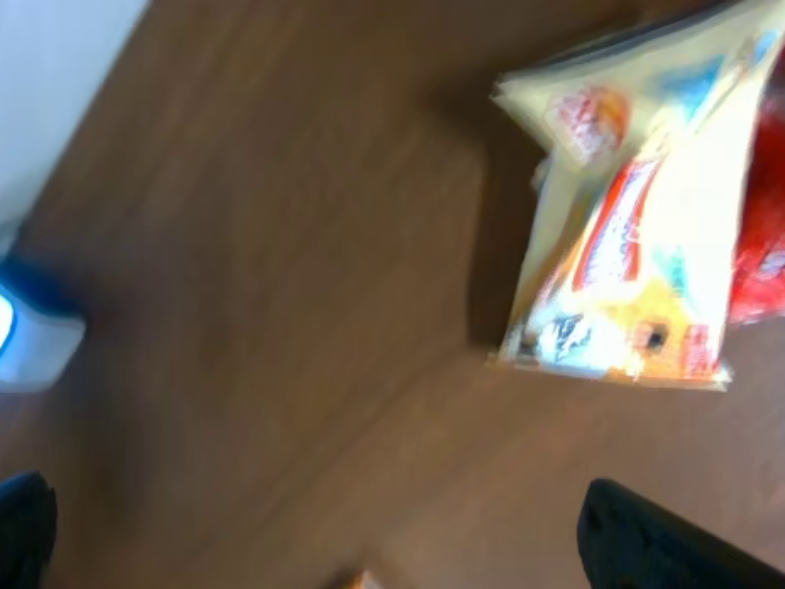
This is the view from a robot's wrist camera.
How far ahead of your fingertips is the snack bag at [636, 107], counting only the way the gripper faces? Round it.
0.20 metres forward.
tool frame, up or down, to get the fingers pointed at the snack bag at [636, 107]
Up.
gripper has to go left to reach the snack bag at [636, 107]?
No
